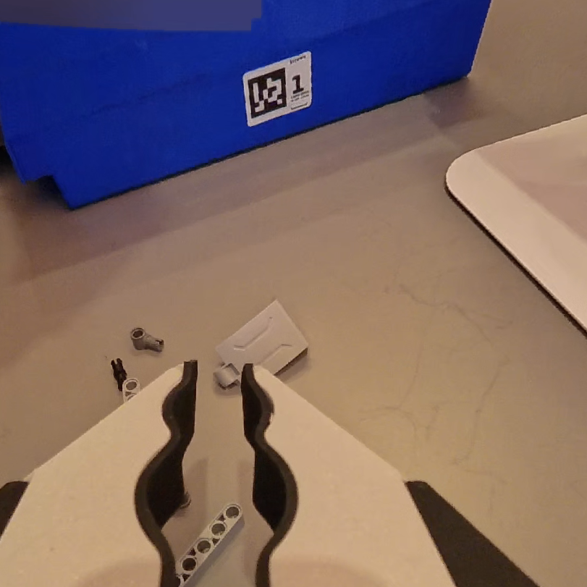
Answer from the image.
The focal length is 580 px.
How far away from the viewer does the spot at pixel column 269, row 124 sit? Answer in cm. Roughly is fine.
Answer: 38cm
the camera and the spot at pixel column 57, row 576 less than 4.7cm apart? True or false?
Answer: false
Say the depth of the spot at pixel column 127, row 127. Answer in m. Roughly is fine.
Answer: 0.34m
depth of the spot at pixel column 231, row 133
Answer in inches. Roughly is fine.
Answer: 15in
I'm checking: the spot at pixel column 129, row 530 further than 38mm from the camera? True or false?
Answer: true
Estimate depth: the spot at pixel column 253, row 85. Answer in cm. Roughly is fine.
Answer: 36cm
